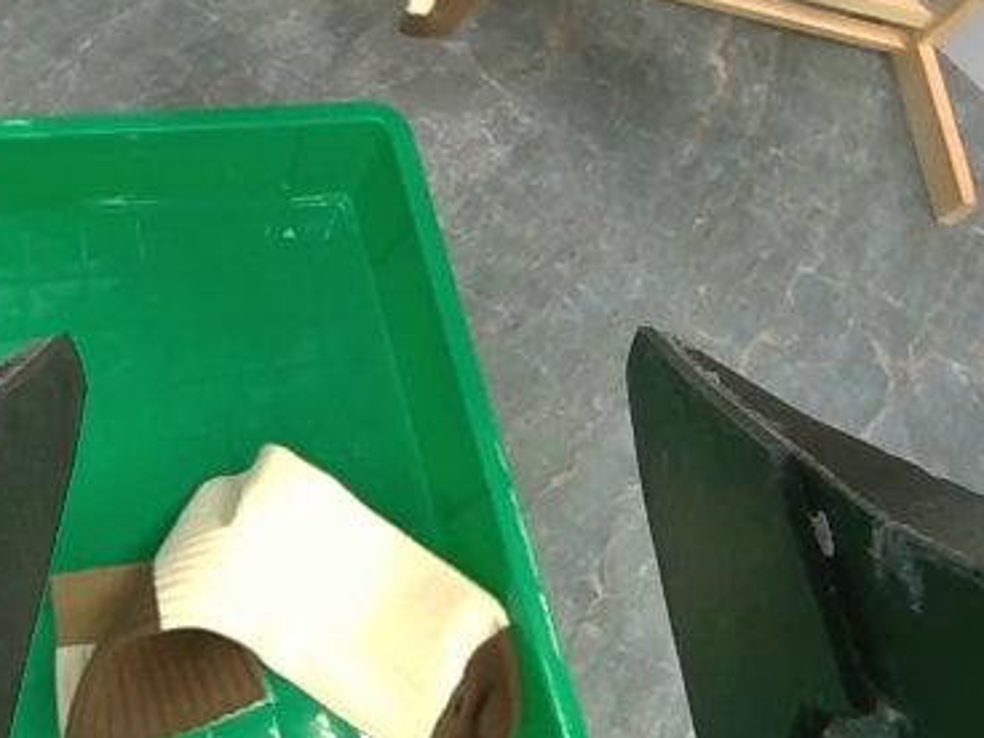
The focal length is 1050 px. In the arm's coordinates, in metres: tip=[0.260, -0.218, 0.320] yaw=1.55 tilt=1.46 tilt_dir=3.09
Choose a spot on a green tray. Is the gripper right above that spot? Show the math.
Green tray: at (239, 266)
Going straight down, the gripper lands at: (179, 690)
Gap right in the picture ≈ 0.013 m
Gap up in the picture ≈ 0.191 m
Picture right, in the arm's axes = (cos(yaw), sin(yaw)) = (cos(1.55), sin(1.55)) = (0.021, 1.000)
Picture up, in the arm's axes = (-sin(yaw), cos(yaw)) = (-1.000, 0.021)
Move = gap right × picture right + gap up × picture up = 0.013 × (0.021, 1.000) + 0.191 × (-1.000, 0.021) = (-0.191, 0.017) m
New position = tip + move = (0.260, -0.218) + (-0.191, 0.017) = (0.069, -0.201) m
Distance to move = √((-0.191)² + 0.017²) = 0.192 m
Lined up (within 0.02 m)? 0.192 ≥ 0.02, so no
